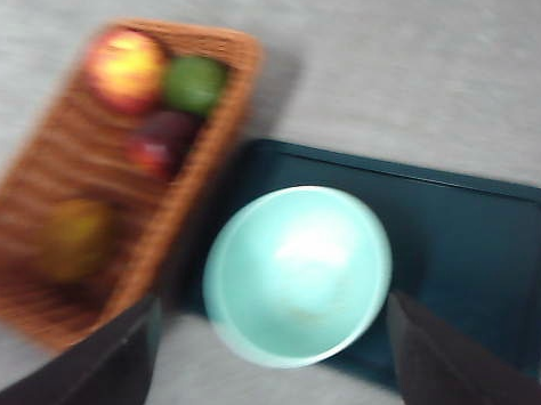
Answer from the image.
How much farther forward along the tool axis is the bowl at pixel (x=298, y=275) than the fingertips?
[A] 0.115 m [B] 0.166 m [C] 0.079 m [D] 0.241 m
D
lateral offset of the bowl from the gripper fingers?
[A] 0.020 m right [B] 0.020 m left
A
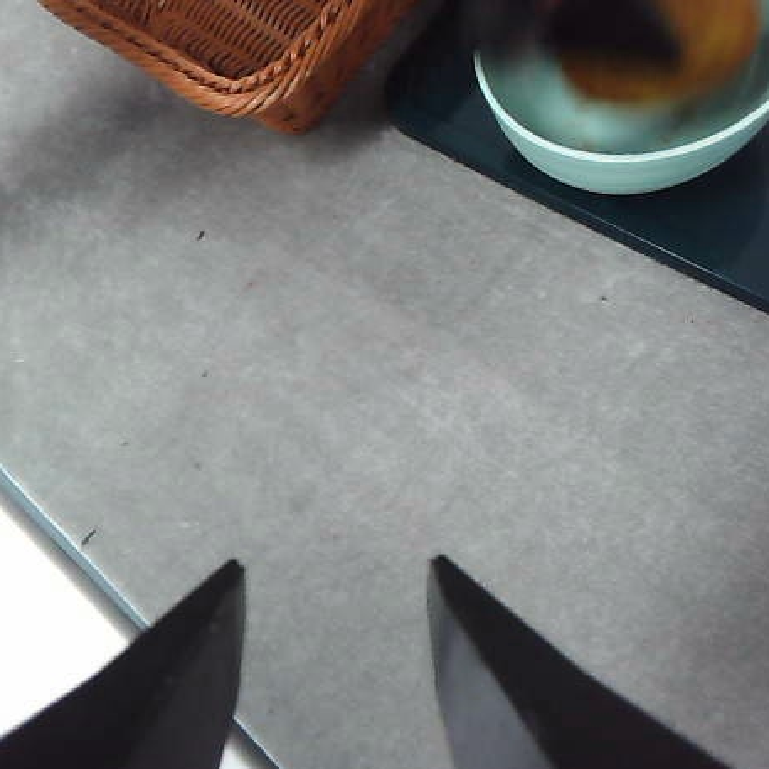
How much farther forward along the tool axis is the bowl at pixel (x=625, y=159) than the fingertips?
[A] 0.123 m [B] 0.175 m
B
lateral offset of the bowl at pixel (x=625, y=159) from the gripper fingers?
[A] 0.101 m right [B] 0.101 m left
A
